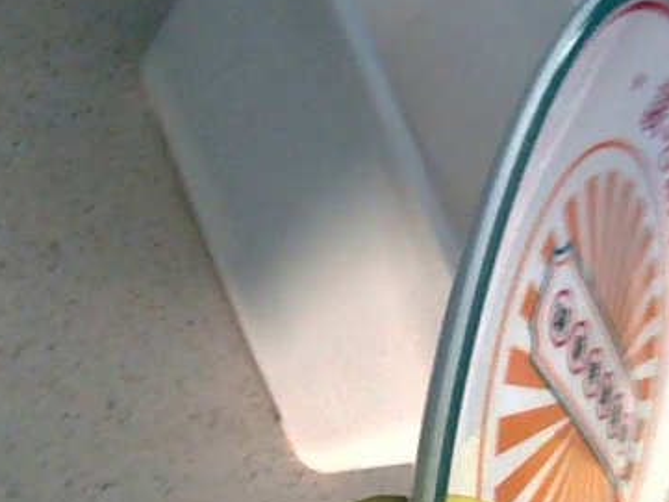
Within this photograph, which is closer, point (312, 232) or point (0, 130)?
point (312, 232)

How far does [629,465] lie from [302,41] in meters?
0.211

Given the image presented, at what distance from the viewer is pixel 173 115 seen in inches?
16.18

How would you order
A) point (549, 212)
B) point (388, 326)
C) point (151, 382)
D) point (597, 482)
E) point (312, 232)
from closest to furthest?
point (549, 212) → point (597, 482) → point (388, 326) → point (312, 232) → point (151, 382)

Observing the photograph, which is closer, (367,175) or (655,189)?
(655,189)

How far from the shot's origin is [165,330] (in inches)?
15.40

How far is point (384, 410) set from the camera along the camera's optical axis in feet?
1.011

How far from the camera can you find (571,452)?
0.146 m

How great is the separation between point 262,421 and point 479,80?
0.269 m

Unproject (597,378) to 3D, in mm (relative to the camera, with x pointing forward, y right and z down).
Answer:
(154, 58, 28)

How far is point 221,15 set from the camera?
13.99 inches

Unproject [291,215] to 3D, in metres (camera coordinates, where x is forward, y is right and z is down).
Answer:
(0.334, -0.019, -0.016)

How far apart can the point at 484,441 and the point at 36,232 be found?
1.021ft

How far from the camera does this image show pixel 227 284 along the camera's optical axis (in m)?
0.405

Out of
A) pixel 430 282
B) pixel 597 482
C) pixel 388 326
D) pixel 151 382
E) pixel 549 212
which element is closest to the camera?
pixel 549 212

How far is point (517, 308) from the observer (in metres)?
0.117

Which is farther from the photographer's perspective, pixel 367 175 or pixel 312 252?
pixel 312 252

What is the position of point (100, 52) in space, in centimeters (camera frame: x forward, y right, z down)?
(43.1, -13.3, -11.3)

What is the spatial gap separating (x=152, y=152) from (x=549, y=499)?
0.340m

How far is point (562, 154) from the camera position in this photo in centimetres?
12.3

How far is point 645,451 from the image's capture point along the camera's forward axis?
0.192m

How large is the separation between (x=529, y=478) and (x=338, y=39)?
207mm

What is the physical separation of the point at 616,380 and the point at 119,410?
265 millimetres
